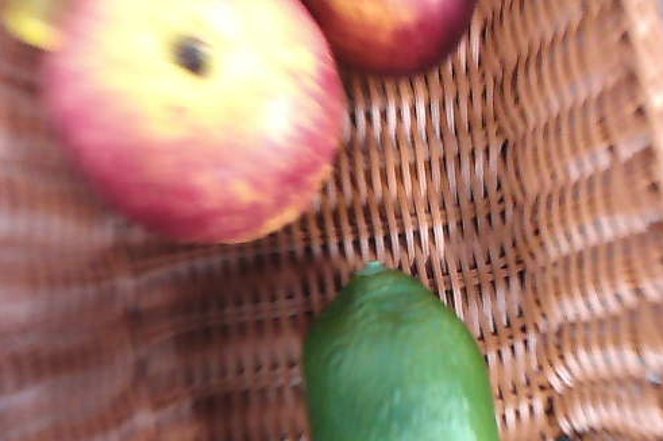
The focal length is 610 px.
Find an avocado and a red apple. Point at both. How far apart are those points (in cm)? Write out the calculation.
Avocado: pixel (404, 426), depth ≈ 15.2 cm
Red apple: pixel (191, 109), depth ≈ 13.8 cm
Gap in the image plane ≈ 8.8 cm
Depth gap = 15.2 - 13.8 = 1.4 cm
Distance = √(gap in the image plane² + depth gap²) = √(8.8² + 1.4²) = 8.9 cm
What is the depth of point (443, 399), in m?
0.15
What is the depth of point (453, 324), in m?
0.17
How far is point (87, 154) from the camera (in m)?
0.14
